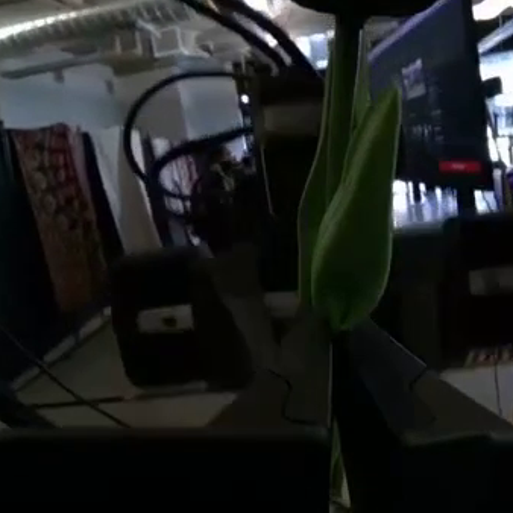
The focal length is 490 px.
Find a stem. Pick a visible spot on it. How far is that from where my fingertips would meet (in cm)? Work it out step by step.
Where the fingertips would meet: at (333, 325), depth ~ 10.9 cm
Stem: at (343, 59), depth ~ 9.2 cm
Forward = object depth - fingertip depth = 9.2 - 10.9 = -1.7 cm
Right of the fingertips ~ 0.0 cm
Down from the fingertips ~ -5.3 cm
Total distance = sqrt(forward**2 + right**2 + down**2) = sqrt((-1.7)**2 + 0.0**2 + (-5.3)**2) = 5.6 cm
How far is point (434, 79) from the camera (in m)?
0.949
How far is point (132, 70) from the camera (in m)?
5.021
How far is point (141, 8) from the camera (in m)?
4.331
